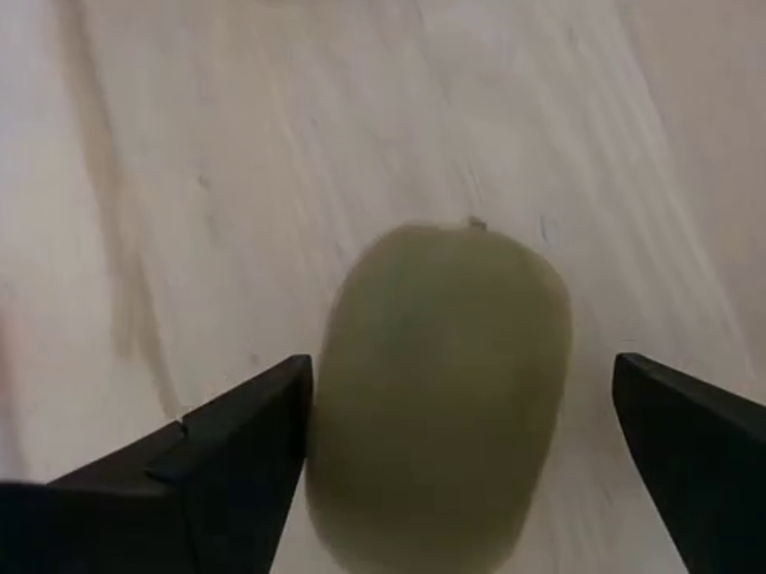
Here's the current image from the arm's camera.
lateral move to align with the olive-brown oval fruit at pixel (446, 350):
left by 0.4 centimetres
up-down alignment to the olive-brown oval fruit, tool frame:
up by 1.4 centimetres
